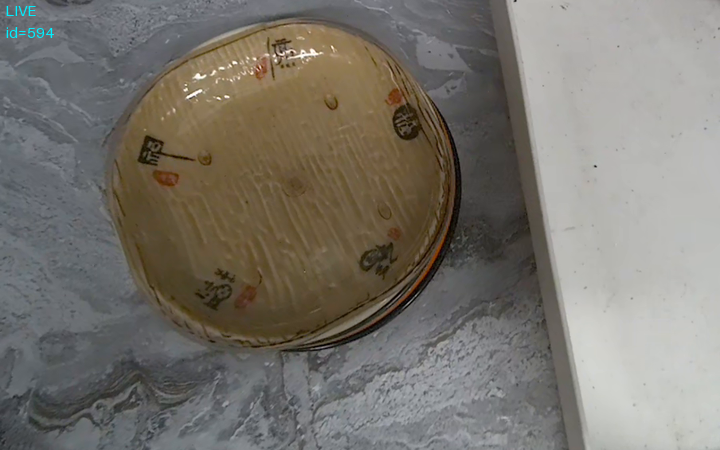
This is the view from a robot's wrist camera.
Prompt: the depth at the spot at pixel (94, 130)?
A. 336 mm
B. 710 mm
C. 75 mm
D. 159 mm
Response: A

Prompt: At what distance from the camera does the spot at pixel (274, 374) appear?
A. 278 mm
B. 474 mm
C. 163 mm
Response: A

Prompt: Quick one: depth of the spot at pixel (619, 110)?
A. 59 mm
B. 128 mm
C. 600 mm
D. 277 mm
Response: D

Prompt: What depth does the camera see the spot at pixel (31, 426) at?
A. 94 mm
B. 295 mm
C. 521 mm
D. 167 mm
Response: B

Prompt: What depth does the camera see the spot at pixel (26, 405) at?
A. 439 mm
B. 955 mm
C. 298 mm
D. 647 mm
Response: C

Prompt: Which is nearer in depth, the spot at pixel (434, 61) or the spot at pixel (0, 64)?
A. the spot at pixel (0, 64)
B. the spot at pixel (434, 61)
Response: B

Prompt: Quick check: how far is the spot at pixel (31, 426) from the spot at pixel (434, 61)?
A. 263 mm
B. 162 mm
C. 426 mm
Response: A

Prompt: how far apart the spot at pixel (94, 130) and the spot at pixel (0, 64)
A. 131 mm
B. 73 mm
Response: B

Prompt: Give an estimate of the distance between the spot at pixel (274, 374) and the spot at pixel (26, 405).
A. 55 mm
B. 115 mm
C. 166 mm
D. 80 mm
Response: B

